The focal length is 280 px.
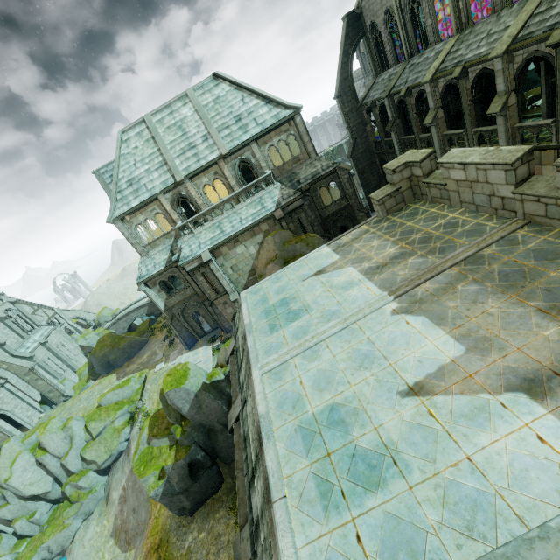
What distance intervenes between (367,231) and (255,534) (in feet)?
33.4

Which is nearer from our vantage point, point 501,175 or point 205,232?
point 501,175

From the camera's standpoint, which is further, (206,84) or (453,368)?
(206,84)

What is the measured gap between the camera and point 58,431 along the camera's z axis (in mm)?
25734

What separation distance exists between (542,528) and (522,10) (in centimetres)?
2401

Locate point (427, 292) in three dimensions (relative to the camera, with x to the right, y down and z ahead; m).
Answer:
(3.82, 0.33, 7.25)

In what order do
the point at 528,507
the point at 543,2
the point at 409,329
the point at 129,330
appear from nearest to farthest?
the point at 528,507
the point at 409,329
the point at 543,2
the point at 129,330

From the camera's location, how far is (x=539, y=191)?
22.6 feet

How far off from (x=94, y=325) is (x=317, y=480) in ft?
213

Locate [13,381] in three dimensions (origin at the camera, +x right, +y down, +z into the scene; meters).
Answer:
(-33.01, 12.52, 34.69)

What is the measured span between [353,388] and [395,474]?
5.80ft

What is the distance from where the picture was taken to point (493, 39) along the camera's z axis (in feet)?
54.9

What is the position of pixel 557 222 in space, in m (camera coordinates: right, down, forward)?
(6.79, -1.40, 6.84)

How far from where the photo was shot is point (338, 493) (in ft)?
15.2

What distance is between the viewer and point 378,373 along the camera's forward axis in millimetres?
6055

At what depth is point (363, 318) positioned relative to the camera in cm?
760

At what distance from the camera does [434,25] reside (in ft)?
72.3

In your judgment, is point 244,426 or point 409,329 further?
point 244,426

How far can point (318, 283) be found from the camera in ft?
33.4

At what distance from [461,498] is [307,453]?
8.25 ft

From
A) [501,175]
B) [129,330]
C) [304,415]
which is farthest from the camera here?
[129,330]

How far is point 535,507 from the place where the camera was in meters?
3.50

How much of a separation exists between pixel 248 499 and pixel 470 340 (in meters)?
6.23
